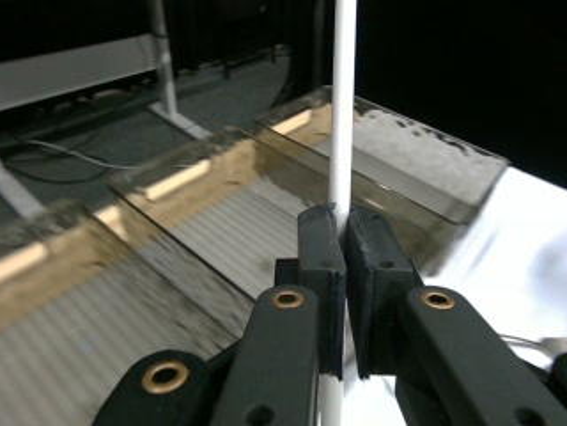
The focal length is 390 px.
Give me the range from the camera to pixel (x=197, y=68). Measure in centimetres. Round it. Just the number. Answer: 236
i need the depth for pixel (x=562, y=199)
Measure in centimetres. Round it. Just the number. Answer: 50
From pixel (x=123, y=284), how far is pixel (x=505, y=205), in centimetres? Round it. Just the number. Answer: 46
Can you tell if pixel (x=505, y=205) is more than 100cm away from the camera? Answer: no
